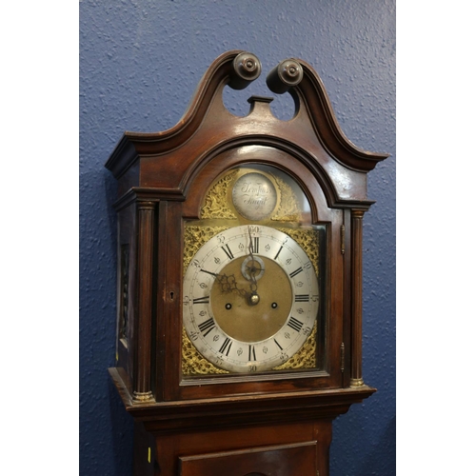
Operator: length the clock hand at 227,283 please
(Unit: meters) Just the number.
Robot: 0.11
Operator: What's your best estimate of how long the turned wooden column at 143,301 is (meters)? Just the number.
Robot: 0.39
Operator: I'd like to know the width of the clock hand at 227,283. (Unit: meters) Just the number.
Robot: 0.04
Operator: Give your best guess for how wide the brass clock dial is. (Unit: meters) Just the number.
Robot: 0.30
Operator: How far does the camera sit from the turned wooden column at 143,301 (meters)? Just the number.
Robot: 1.65
